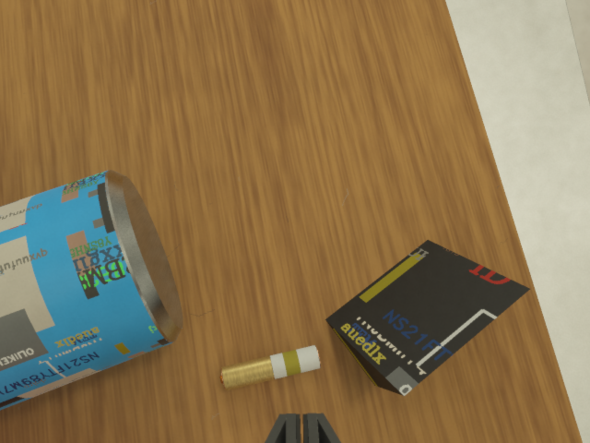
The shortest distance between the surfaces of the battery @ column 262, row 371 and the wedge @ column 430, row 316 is 12 millimetres.
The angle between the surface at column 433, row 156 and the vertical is 90 deg.
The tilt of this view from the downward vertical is 15 deg.
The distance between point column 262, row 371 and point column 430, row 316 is 77 millimetres.
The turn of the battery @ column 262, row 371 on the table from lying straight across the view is 13 deg.
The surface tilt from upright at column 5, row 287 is 83 deg.
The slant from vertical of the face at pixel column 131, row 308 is 52 deg.
